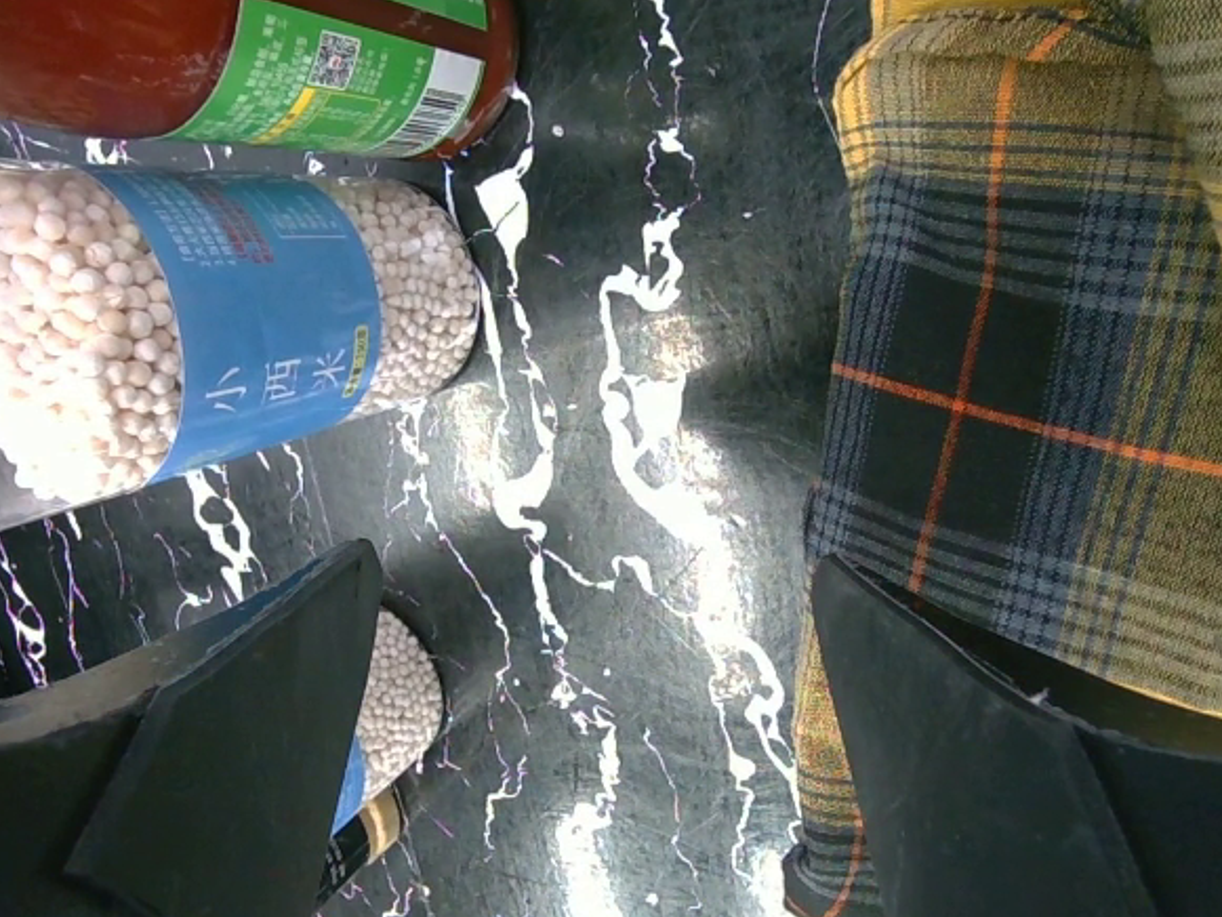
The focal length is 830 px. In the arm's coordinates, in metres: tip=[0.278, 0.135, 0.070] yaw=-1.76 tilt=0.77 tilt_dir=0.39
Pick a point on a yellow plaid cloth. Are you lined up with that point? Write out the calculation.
Yellow plaid cloth: at (1052, 373)
Going straight down, the gripper lands at: (704, 491)
Error right in the image ≈ 0.071 m
Error up in the image ≈ 0.036 m
Image right, in the arm's axes = (cos(yaw), sin(yaw)) = (cos(-1.76), sin(-1.76)) = (-0.188, -0.982)
Image up, in the arm's axes = (-sin(yaw), cos(yaw)) = (0.982, -0.188)
Move = error right * image right + error up * image up = 0.071 * (-0.188, -0.982) + 0.036 * (0.982, -0.188) = (0.022, -0.076) m
New position = tip + move = (0.278, 0.135) + (0.022, -0.076) = (0.300, 0.059) m
Distance to move = sqrt(0.022^2 + (-0.076)^2) = 0.079 m
Lined up (within 0.02 m)? 0.079 >= 0.02, so no
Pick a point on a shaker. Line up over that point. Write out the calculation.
Shaker: at (192, 331)
Going straight down, the gripper lands at: (704, 491)
Error right in the image ≈ -0.057 m
Error up in the image ≈ 0.045 m
Image right, in the arm's axes = (cos(yaw), sin(yaw)) = (cos(-1.76), sin(-1.76)) = (-0.188, -0.982)
Image up, in the arm's axes = (-sin(yaw), cos(yaw)) = (0.982, -0.188)
Move = error right * image right + error up * image up = -0.057 * (-0.188, -0.982) + 0.045 * (0.982, -0.188) = (0.055, 0.048) m
New position = tip + move = (0.278, 0.135) + (0.055, 0.048) = (0.333, 0.183) m
Distance to move = sqrt(0.055^2 + 0.048^2) = 0.073 m
Lined up to begin with (within 0.02 m)? 0.073 >= 0.02, so no
